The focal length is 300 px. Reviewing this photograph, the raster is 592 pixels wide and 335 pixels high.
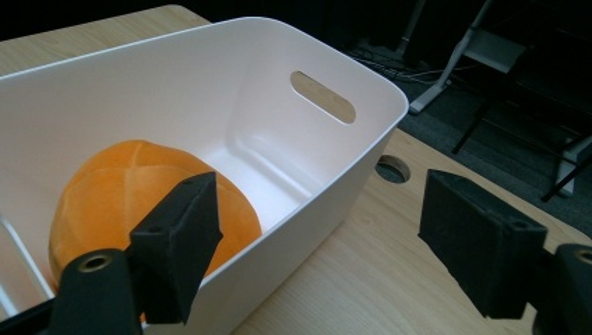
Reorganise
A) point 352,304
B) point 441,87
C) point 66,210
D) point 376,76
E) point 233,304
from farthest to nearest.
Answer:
1. point 441,87
2. point 352,304
3. point 376,76
4. point 233,304
5. point 66,210

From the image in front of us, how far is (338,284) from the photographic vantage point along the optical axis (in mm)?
280

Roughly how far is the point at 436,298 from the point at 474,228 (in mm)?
254

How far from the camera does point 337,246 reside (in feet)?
1.004

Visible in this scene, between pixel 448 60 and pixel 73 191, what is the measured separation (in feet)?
6.186

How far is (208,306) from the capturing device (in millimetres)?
139

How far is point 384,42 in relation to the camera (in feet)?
6.715

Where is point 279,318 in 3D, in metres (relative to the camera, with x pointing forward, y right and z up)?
(0.253, -0.013, -0.127)

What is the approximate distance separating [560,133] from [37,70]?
7.181 ft

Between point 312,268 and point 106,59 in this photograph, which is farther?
point 312,268

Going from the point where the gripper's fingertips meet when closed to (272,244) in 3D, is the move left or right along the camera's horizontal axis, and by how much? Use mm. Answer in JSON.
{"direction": "left", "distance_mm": 20}

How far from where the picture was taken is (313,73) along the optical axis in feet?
0.953

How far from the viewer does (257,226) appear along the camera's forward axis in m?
0.202

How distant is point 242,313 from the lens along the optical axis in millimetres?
212

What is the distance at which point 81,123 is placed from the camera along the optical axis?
0.733 ft

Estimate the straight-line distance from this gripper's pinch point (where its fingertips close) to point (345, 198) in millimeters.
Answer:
126

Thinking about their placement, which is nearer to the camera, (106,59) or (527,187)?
(106,59)

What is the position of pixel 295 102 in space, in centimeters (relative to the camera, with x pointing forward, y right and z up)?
(31.9, 0.0, 6.8)

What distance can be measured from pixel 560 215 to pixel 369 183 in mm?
1357

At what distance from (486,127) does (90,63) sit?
1803mm

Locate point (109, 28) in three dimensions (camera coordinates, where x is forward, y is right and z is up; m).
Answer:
(0.505, -0.312, 0.233)

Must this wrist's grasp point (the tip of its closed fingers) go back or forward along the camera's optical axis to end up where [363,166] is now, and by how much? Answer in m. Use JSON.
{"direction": "forward", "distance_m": 0.097}

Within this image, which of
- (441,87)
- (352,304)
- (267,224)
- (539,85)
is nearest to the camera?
(352,304)

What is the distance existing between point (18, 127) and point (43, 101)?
0.87 inches

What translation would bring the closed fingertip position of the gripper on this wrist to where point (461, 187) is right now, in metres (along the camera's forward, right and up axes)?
(-0.029, 0.037, 0.001)

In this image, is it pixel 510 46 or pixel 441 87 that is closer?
pixel 510 46

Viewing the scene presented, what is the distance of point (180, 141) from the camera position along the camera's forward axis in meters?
0.311
